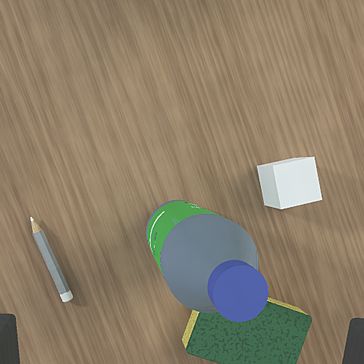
the pencil at pixel (51, 262) or the bottle at pixel (205, 260) nearest fingertips: the bottle
the cube at pixel (290, 182) separation from fingertips: 29.1 centimetres
end effector lateral offset to the sponge at pixel (249, 337): right 8.3 centimetres
remaining stroke from the jaw tips to the sponge at pixel (249, 337): 23.2 centimetres
